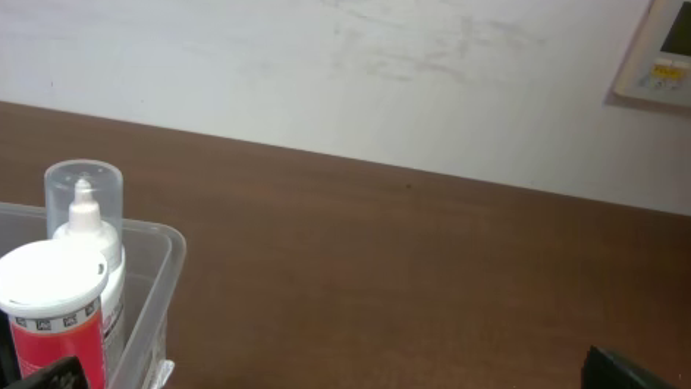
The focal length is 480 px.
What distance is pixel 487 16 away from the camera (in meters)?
0.546

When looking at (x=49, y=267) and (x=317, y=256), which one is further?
(x=317, y=256)

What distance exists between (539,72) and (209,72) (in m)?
0.393

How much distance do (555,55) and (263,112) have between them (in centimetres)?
35.0

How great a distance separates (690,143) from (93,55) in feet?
2.428

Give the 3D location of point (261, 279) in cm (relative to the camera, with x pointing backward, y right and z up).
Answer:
(-38.0, -6.8, -6.9)

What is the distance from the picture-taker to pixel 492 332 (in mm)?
377

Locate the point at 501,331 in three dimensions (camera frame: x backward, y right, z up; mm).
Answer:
(-381, 122, -108)

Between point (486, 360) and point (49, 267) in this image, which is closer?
point (49, 267)

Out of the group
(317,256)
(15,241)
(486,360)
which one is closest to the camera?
(15,241)

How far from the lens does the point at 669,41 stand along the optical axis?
1.792 feet

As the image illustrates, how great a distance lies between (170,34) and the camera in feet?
1.816

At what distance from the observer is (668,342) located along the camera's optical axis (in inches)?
16.16

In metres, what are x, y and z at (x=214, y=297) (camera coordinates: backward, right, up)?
(-0.350, -0.098, -0.077)

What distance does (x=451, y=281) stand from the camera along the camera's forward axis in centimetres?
42.9

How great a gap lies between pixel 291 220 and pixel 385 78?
223mm

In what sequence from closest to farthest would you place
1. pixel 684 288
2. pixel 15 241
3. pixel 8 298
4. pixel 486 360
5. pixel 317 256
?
pixel 8 298 → pixel 15 241 → pixel 486 360 → pixel 317 256 → pixel 684 288

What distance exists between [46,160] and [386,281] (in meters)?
0.375

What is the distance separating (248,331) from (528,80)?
44.3cm

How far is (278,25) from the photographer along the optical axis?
0.551 m

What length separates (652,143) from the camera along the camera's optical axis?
2.010 feet

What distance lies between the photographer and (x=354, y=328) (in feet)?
1.151

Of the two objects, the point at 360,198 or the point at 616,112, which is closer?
the point at 360,198
